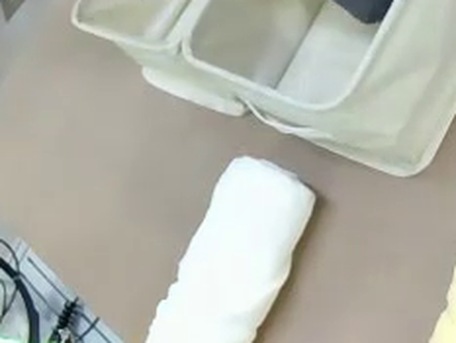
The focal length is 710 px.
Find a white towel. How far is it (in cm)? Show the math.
Location: (235, 265)
Endpoints: (183, 259), (273, 303)
Size in the image = √((273 − 183)² + (303 − 259)²) = 100 px
True size ≈ 9.1 cm
Depth = focal length × true size / size in the image = 710 × 9.1 / 100 = 64.6 cm
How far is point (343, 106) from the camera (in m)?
0.518
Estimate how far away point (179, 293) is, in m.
0.629
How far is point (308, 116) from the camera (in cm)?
56.1
